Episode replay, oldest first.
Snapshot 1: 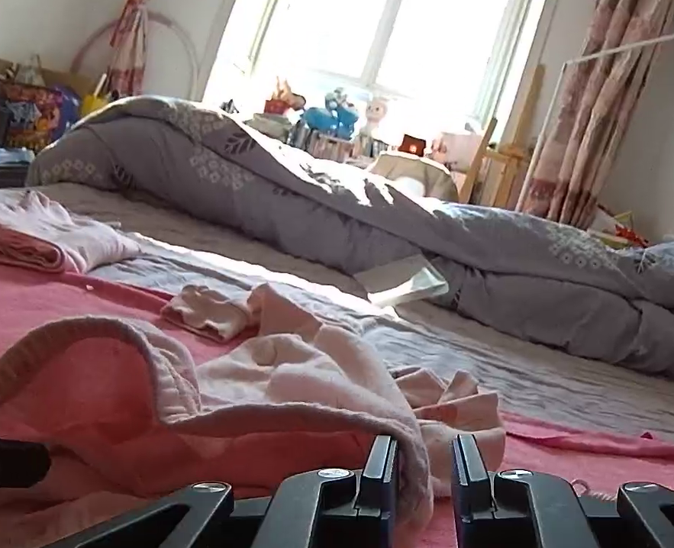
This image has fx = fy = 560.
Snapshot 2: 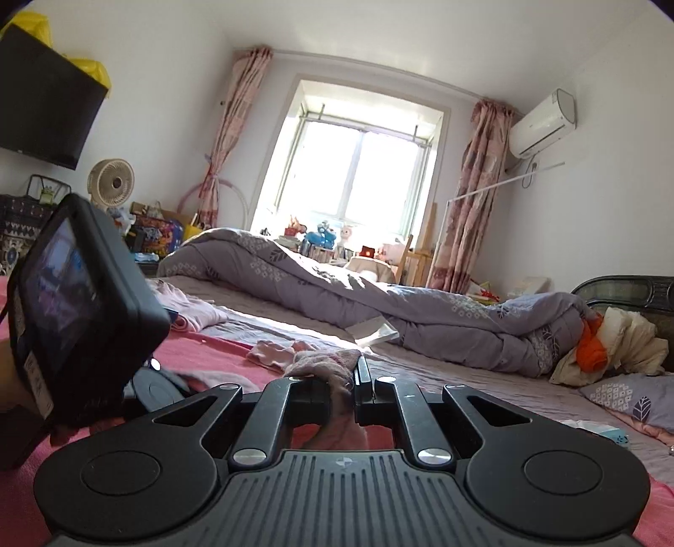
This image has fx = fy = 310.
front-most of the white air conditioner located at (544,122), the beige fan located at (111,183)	the beige fan
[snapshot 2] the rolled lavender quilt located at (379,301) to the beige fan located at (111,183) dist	1.378 m
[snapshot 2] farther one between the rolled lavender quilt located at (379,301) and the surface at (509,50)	the surface at (509,50)
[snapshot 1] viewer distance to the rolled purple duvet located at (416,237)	1.072 m
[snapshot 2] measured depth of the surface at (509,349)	0.961 m
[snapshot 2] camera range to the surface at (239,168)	2.461 m
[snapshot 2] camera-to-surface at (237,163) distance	2.453 m
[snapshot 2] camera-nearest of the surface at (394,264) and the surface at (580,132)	the surface at (580,132)
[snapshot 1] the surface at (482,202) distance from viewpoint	2.505 m
